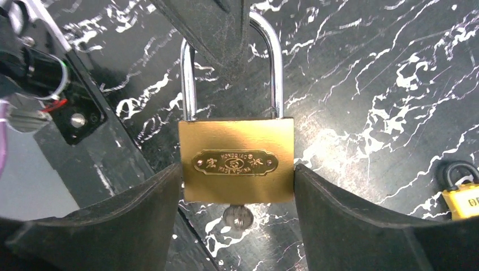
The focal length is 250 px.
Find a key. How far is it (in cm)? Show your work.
Pixel: (237, 217)
Opposite edges: (222, 218), (253, 218)
Apparent size = 253 − 222 = 31 px
True size ≈ 1.9 cm
Distance from the camera = focal length × true size / apparent size = 250 × 1.9 / 31 = 15.3 cm
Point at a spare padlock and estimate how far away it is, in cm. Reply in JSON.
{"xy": [465, 194], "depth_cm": 25.0}
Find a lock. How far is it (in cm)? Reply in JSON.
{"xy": [237, 143], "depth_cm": 14.0}
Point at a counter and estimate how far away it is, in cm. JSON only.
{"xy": [367, 84], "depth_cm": 29.3}
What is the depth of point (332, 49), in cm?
30.2
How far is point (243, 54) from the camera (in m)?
0.13
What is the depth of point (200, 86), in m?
0.33
